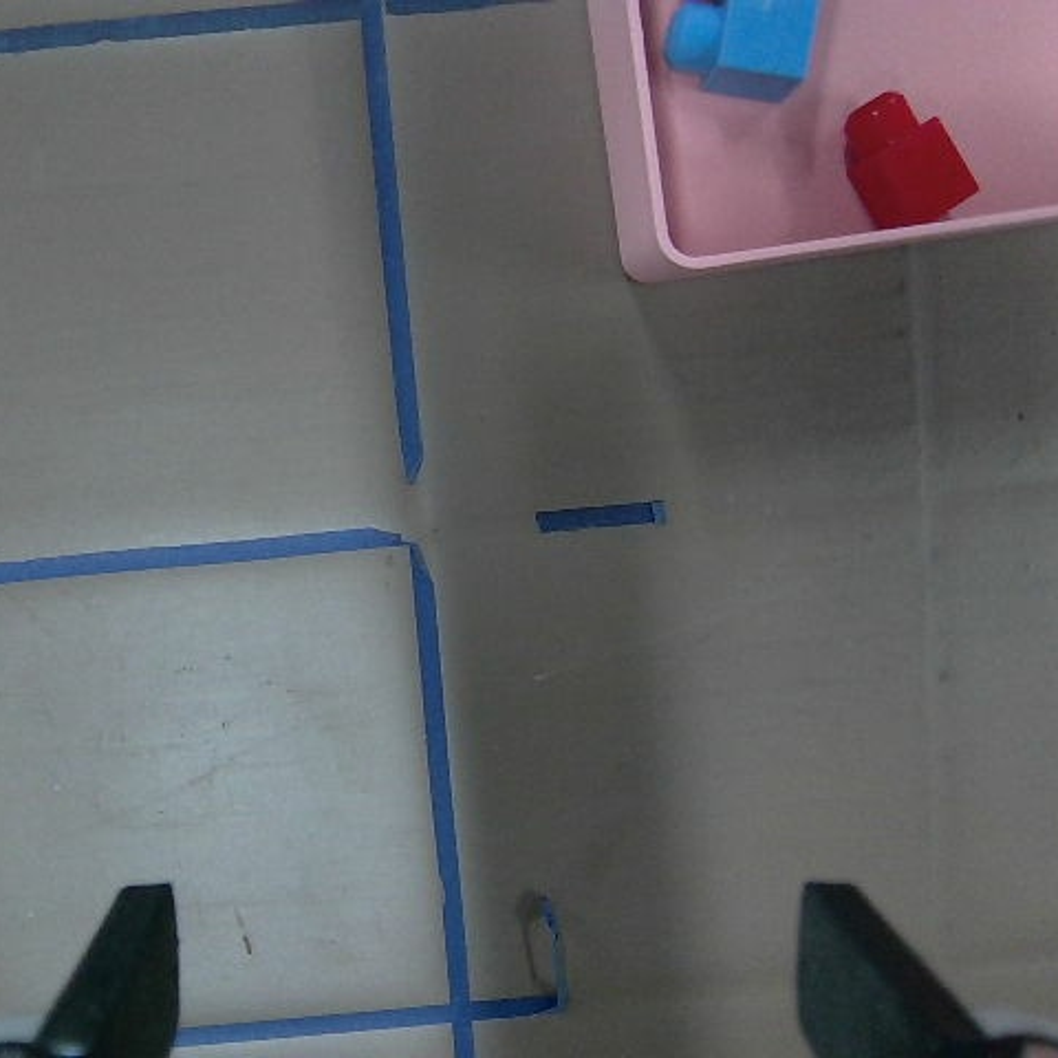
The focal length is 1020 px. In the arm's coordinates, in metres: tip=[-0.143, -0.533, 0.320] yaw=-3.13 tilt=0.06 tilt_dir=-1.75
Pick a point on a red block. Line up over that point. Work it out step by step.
Red block: at (907, 170)
Where the gripper would land: (440, 619)
Error right in the image: about 0.202 m
Error up in the image: about 0.193 m
Image right, in the arm's axes = (cos(yaw), sin(yaw)) = (cos(-3.13), sin(-3.13)) = (-1.000, -0.012)
Image up, in the arm's axes = (-sin(yaw), cos(yaw)) = (0.012, -1.000)
Move = error right * image right + error up * image up = 0.202 * (-1.000, -0.012) + 0.193 * (0.012, -1.000) = (-0.200, -0.195) m
New position = tip + move = (-0.143, -0.533) + (-0.200, -0.195) = (-0.343, -0.728) m
Length of the move = sqrt((-0.200)^2 + (-0.195)^2) = 0.279 m
Lined up already (within 0.02 m)? 0.279 >= 0.02, so no
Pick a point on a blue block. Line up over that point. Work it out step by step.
Blue block: at (750, 45)
Where the gripper would land: (440, 619)
Error right in the image: about 0.134 m
Error up in the image: about 0.244 m
Image right, in the arm's axes = (cos(yaw), sin(yaw)) = (cos(-3.13), sin(-3.13)) = (-1.000, -0.012)
Image up, in the arm's axes = (-sin(yaw), cos(yaw)) = (0.012, -1.000)
Move = error right * image right + error up * image up = 0.134 * (-1.000, -0.012) + 0.244 * (0.012, -1.000) = (-0.131, -0.246) m
New position = tip + move = (-0.143, -0.533) + (-0.131, -0.246) = (-0.274, -0.779) m
Length of the move = sqrt((-0.131)^2 + (-0.246)^2) = 0.279 m
Lined up already (within 0.02 m)? 0.279 >= 0.02, so no
